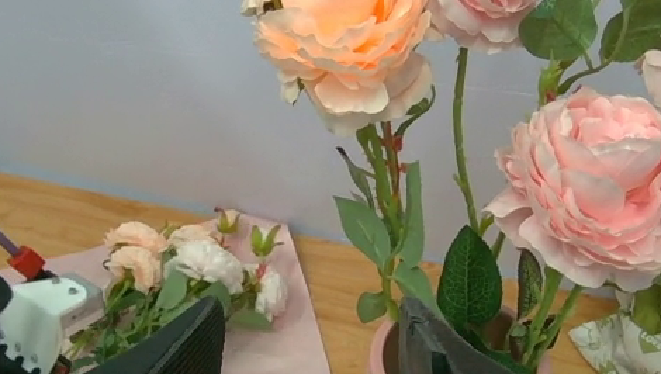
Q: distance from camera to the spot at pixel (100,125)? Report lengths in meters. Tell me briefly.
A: Close to 0.806 m.
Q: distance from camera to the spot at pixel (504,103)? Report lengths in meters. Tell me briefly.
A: Close to 0.576 m.
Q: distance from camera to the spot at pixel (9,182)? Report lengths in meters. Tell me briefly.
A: Close to 0.922 m.
